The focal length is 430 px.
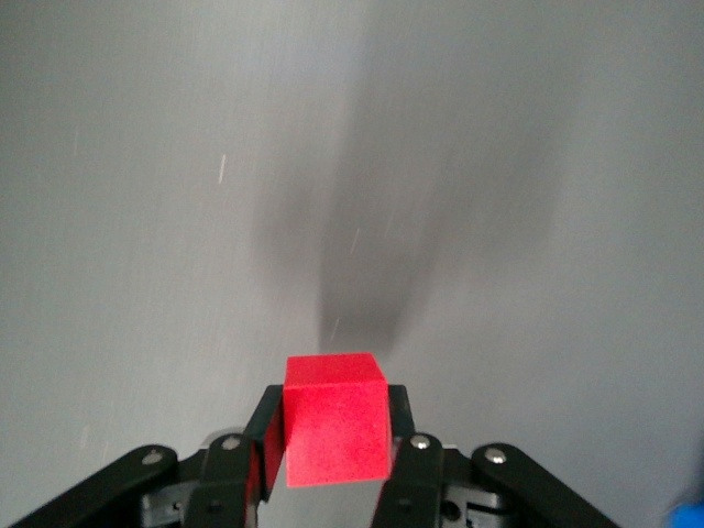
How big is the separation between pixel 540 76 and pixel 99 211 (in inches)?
8.39

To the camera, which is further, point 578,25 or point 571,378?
point 571,378

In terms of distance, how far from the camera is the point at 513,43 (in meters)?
0.196

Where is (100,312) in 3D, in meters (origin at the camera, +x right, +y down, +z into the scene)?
(-0.118, 0.022, 0.197)

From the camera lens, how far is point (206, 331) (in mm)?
202

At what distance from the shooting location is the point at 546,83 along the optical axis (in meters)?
0.199

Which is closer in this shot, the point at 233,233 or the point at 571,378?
the point at 233,233

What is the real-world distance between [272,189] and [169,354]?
9.2 centimetres

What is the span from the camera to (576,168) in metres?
0.206

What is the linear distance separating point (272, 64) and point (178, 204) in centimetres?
7.5

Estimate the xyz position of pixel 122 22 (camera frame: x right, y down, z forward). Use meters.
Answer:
(-0.100, -0.105, 0.181)

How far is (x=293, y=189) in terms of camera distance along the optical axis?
7.74 inches

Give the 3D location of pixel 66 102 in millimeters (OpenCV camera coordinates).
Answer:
(-126, -71, 184)

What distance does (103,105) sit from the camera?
0.185 meters

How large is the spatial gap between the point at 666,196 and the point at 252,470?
22.7 cm

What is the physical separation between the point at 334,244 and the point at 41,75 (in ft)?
0.479

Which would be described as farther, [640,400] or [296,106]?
[640,400]

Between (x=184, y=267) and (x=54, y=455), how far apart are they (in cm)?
11.3

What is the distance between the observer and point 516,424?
22.2 centimetres

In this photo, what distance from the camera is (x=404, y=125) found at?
197 millimetres

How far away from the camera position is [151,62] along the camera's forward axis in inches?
7.25
